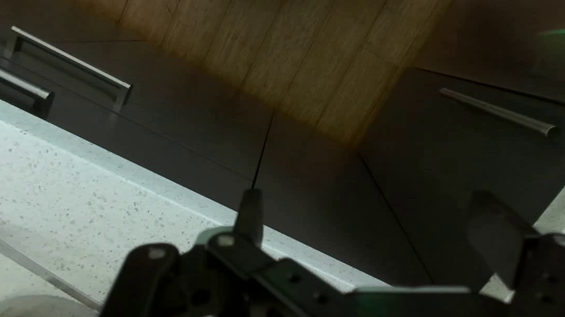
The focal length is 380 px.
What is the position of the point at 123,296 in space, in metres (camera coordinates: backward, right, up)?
(-0.091, -0.038, -0.033)

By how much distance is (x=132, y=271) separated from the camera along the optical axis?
10.1 centimetres

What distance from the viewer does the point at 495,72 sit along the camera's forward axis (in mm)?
653

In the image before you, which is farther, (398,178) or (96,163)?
(398,178)

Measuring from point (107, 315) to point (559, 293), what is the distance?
10.2 centimetres

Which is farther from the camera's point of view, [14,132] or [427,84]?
[427,84]

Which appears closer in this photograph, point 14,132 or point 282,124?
point 14,132

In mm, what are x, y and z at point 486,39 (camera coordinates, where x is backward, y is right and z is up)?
(-756, 406, 238)

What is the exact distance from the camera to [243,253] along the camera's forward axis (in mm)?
109

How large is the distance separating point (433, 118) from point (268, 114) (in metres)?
0.464

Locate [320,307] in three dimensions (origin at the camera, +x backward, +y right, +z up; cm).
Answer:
(-8.1, 0.8, -3.2)

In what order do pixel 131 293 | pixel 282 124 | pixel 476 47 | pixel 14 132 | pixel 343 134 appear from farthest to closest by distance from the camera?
pixel 343 134 > pixel 282 124 > pixel 476 47 > pixel 14 132 > pixel 131 293

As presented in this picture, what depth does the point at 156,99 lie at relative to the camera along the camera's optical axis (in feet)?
2.353

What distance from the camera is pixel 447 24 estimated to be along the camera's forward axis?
1041 mm

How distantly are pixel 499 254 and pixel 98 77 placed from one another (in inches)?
25.63

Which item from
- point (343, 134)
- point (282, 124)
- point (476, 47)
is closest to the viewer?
point (476, 47)

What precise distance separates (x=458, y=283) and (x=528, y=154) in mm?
186

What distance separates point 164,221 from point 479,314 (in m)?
0.322

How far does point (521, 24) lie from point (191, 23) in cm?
90.1

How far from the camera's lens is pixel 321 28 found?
1189 millimetres

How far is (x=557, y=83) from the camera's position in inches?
19.22

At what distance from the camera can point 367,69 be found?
3.989 ft

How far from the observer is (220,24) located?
47.14 inches
